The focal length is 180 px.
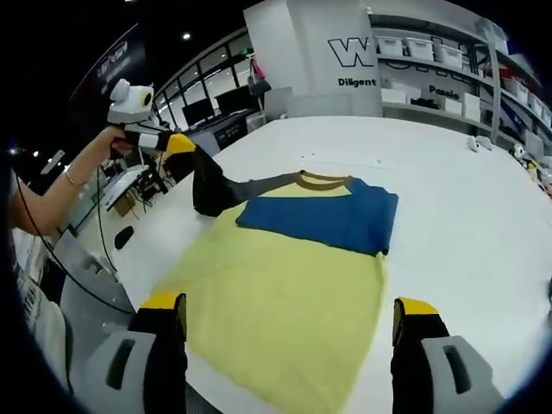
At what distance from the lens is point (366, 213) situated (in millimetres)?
300

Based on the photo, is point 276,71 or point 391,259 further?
point 276,71

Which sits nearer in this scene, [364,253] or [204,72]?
[364,253]

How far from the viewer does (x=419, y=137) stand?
53.5 cm

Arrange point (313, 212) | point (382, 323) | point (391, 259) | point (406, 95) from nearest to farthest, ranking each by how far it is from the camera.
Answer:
point (382, 323) < point (391, 259) < point (313, 212) < point (406, 95)

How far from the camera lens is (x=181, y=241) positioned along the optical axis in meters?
0.366

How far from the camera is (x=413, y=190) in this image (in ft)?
1.063

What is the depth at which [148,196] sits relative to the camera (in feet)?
9.381

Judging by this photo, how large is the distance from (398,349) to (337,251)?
20.6 centimetres

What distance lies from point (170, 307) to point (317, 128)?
854 mm

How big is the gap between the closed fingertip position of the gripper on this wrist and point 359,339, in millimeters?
118

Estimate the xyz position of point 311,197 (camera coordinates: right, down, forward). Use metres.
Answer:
(0.053, -0.039, 0.374)

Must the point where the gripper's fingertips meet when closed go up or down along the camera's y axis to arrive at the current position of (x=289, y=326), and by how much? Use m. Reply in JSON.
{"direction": "down", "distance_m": 0.081}

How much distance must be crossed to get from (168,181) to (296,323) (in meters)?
3.428

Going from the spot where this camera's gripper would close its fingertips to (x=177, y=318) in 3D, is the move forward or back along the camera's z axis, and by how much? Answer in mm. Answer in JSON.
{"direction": "back", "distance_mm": 56}

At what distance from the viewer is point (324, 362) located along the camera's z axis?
15.1 cm

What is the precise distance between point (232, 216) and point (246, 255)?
0.389 feet

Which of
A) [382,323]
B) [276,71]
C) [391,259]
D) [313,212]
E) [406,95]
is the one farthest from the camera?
[276,71]

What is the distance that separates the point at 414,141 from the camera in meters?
0.507

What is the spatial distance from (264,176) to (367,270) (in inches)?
14.67

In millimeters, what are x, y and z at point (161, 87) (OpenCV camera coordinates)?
(-3493, -3607, 3222)

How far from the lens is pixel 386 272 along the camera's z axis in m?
0.212

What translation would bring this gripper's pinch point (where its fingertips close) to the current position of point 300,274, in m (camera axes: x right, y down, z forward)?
(0.009, 0.029, 0.122)

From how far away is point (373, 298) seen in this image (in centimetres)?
19.4

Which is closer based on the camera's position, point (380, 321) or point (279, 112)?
point (380, 321)

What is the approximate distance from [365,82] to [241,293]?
2.693 meters

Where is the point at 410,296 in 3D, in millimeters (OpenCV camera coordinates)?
(161, 105, 180)
